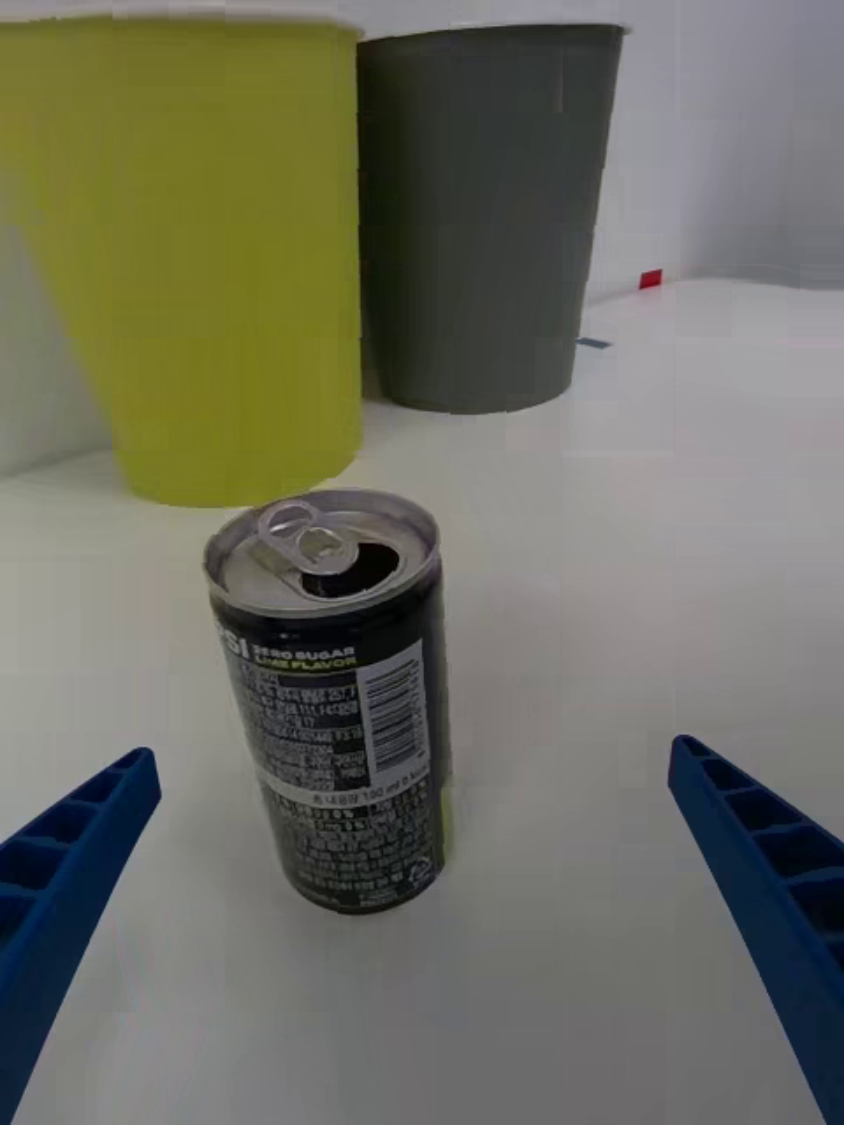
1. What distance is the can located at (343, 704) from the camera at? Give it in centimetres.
14.4 centimetres
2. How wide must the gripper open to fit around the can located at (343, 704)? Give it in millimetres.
48 millimetres
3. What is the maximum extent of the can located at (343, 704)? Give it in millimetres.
110 millimetres
